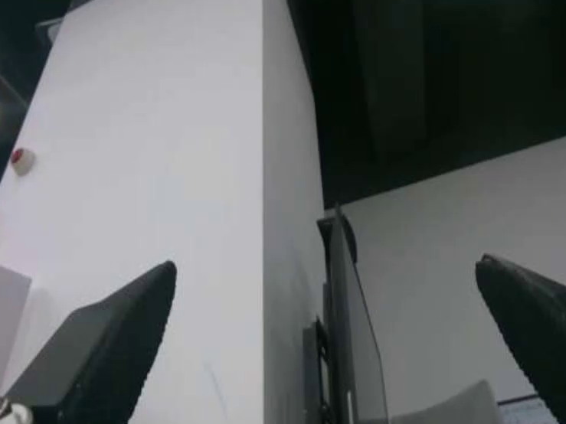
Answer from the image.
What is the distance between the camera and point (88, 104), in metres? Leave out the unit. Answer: 1.58
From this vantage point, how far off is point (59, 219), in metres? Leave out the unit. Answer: 1.35
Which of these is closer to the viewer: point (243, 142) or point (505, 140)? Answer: point (243, 142)
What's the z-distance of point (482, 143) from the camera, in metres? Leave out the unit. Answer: 2.86
